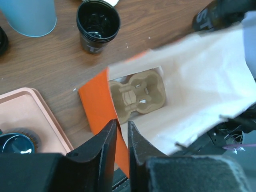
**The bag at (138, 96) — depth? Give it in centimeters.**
40.3 centimeters

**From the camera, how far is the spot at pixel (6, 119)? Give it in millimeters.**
314 millimeters

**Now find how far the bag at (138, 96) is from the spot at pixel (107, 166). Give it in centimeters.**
32.3 centimeters

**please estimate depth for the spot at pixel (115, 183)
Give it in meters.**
0.390 meters

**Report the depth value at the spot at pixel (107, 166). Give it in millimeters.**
85 millimeters

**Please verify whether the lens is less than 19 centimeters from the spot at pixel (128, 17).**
no

